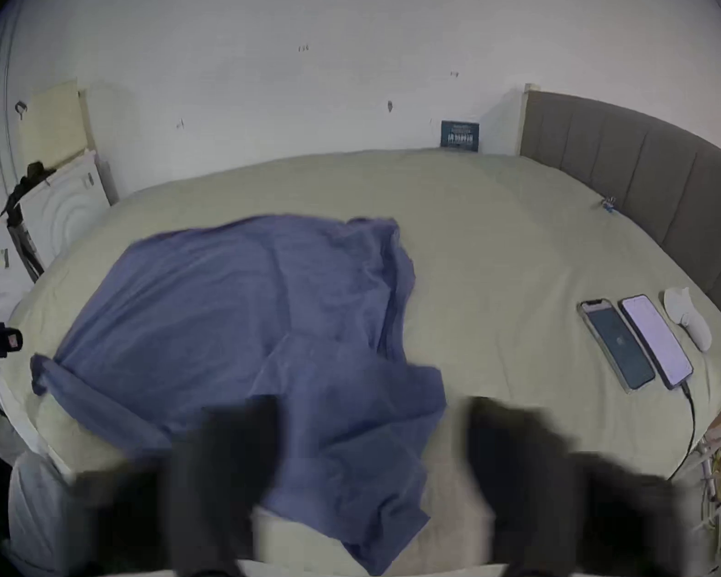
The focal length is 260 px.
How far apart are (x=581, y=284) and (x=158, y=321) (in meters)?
0.622

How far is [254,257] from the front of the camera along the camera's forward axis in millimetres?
392

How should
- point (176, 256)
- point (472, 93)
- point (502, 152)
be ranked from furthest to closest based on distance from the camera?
point (502, 152), point (472, 93), point (176, 256)

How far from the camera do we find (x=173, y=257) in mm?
419

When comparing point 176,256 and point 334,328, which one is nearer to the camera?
point 334,328

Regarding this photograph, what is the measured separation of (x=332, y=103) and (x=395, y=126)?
28.0 centimetres

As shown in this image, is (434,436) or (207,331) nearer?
(434,436)

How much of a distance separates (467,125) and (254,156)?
959 mm

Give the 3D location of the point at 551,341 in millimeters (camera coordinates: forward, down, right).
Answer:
(246, 63, 221)

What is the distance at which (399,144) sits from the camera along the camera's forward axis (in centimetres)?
100.1

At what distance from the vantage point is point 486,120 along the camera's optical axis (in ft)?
2.960

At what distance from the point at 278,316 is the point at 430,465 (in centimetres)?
22.7

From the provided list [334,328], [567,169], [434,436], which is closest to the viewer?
[434,436]

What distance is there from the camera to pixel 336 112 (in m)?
0.913

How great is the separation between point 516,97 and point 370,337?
1.244 m

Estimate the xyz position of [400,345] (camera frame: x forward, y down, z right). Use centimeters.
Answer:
(25.6, 5.8, 4.0)

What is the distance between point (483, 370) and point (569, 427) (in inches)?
4.40

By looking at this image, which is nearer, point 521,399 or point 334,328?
point 521,399

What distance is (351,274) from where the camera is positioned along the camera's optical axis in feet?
1.105

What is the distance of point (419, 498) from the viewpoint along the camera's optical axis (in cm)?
16.1

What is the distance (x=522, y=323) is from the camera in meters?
0.269

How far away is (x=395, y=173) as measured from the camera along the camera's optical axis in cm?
67.6

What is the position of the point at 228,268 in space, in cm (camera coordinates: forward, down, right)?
(38.0, -3.0, -20.8)
